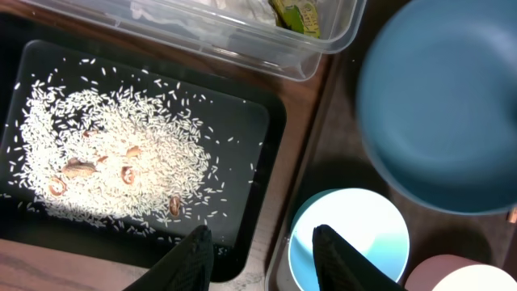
Distance from the fingertips to the black tray at (245, 113): 19.5 centimeters.
To be level with the light blue bowl at (352, 209), the gripper must still advance 15.9 centimeters.
Measured against the claw, the light blue bowl at (352, 209) lies right.
